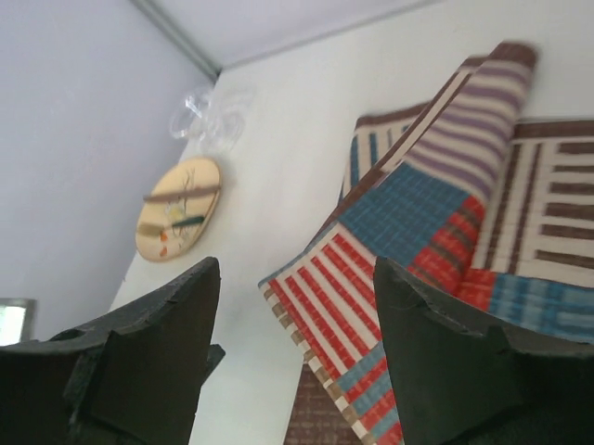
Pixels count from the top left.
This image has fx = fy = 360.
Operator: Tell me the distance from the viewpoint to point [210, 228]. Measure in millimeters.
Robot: Depth: 577 millimeters.
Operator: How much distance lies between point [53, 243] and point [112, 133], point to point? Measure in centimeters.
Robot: The distance is about 22.7 centimeters.
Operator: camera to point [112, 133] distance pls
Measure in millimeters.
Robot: Its depth is about 687 millimeters.
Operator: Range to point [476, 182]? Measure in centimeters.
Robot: Maybe 34.5 centimeters.
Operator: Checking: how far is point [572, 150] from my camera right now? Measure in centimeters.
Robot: 32.7 centimeters, roughly.
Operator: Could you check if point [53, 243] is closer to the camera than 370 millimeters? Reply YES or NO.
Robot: NO.
